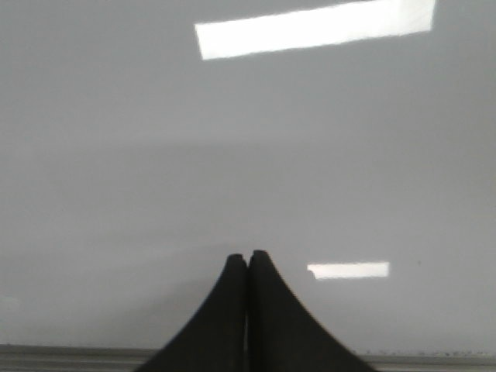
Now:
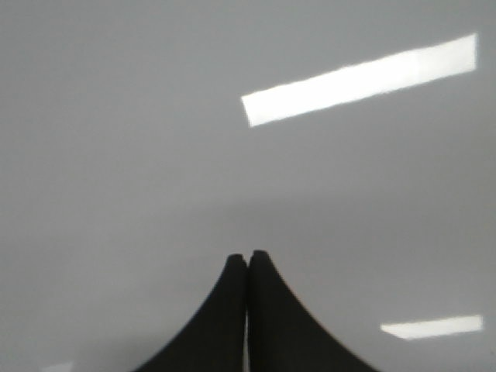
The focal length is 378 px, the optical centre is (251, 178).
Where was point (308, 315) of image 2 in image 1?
on the gripper
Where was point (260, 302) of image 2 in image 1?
on the gripper
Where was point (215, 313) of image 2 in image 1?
on the gripper
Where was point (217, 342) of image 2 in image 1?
on the gripper
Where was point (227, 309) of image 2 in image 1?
on the gripper
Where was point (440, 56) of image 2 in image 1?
out of view
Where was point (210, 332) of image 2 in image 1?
on the gripper
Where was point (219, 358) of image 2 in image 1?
on the gripper
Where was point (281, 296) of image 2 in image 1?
on the gripper
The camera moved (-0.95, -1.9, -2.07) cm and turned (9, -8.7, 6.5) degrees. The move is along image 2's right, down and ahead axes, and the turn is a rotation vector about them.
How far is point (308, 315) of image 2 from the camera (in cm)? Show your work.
In image 1: it moves with the camera, so can't triangulate
Depth by eye ~ 8.0 cm
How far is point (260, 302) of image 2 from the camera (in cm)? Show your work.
In image 1: it moves with the camera, so can't triangulate
Depth by eye ~ 8.5 cm
